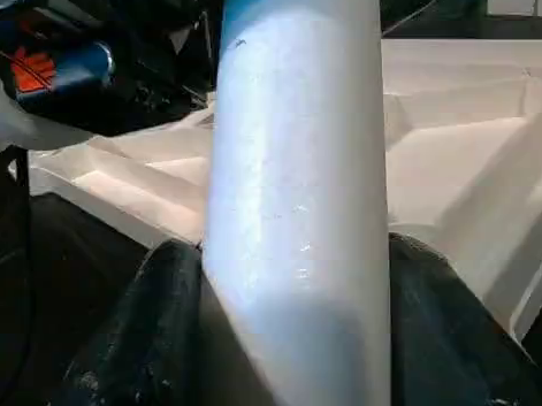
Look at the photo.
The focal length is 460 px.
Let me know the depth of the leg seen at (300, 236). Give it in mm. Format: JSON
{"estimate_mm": 84}
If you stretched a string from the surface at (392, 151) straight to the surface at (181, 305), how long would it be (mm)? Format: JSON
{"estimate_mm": 337}
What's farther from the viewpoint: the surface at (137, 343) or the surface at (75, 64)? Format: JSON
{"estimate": "surface at (75, 64)"}
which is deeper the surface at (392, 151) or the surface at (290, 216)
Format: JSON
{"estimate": "surface at (392, 151)"}
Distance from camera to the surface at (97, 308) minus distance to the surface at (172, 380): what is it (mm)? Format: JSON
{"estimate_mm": 247}
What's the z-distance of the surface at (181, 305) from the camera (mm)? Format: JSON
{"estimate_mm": 78}
